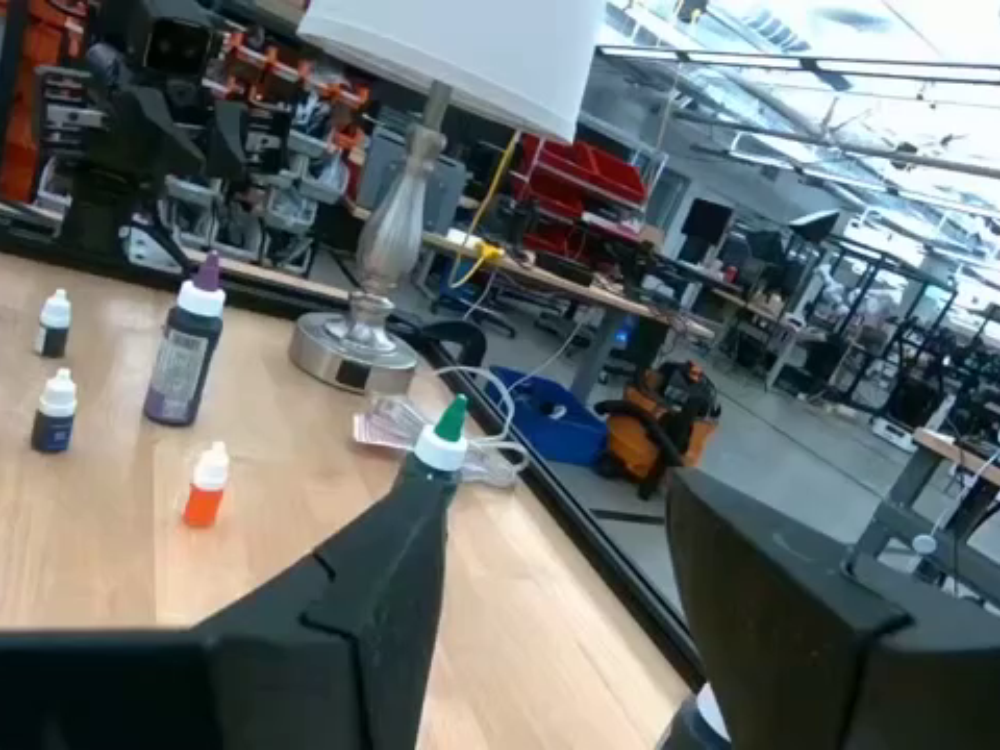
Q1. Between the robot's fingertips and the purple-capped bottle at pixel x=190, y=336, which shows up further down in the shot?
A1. the robot's fingertips

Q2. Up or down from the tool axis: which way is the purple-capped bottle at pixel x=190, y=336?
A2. down

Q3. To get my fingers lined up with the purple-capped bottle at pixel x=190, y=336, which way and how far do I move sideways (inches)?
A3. left by 8.1 in

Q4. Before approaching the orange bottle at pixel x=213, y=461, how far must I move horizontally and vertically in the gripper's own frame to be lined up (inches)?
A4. left by 6.4 in, then down by 4.5 in

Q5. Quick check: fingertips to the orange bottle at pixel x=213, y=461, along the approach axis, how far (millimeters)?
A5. about 226 mm

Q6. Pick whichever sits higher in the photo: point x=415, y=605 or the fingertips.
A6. the fingertips

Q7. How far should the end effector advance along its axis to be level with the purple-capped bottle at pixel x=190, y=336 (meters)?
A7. about 0.316 m

